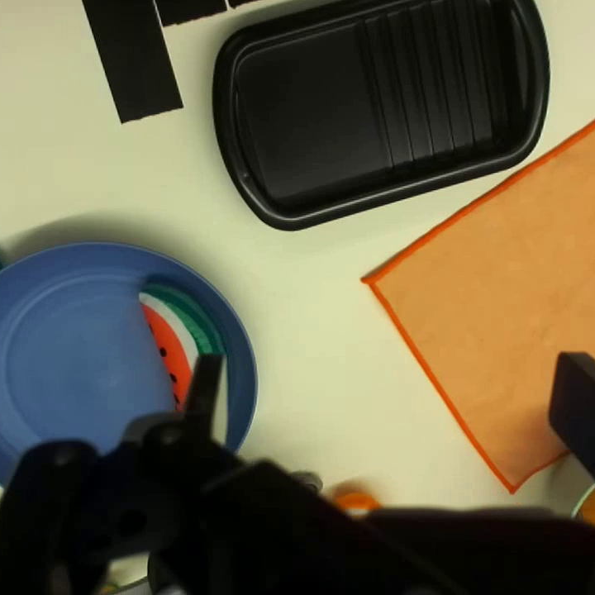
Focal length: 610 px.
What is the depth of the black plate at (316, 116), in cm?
45.5
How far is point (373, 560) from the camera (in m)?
0.076
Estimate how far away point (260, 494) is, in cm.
9.2
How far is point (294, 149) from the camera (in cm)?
48.5
